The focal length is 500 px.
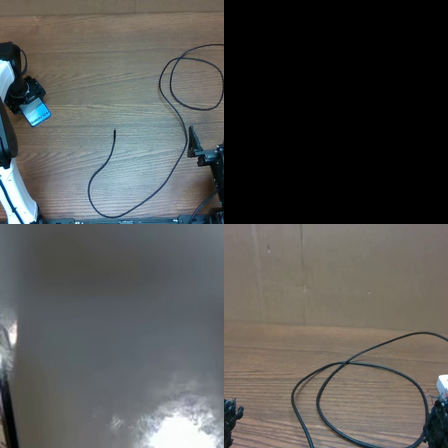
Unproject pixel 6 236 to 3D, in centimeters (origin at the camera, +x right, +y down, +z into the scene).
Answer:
(-1.4, -1.4, 7.6)

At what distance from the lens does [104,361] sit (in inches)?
3.16

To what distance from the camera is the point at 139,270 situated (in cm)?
7.3

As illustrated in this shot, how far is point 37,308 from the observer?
0.080m

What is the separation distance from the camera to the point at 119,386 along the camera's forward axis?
0.267 ft

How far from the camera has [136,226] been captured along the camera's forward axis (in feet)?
0.231

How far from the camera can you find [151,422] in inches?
3.26

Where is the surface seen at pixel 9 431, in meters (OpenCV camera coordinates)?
(-0.016, 0.016, 0.091)

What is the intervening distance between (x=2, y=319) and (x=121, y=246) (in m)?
0.023

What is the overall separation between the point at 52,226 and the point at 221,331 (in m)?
0.028

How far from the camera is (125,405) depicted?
0.083 metres

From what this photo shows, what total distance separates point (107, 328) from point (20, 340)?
1.4 centimetres

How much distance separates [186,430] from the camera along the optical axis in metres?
0.082

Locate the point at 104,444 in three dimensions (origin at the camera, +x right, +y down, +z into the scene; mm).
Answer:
(-1, 18, 87)

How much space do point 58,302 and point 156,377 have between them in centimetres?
1.9

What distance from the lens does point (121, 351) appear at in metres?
0.079
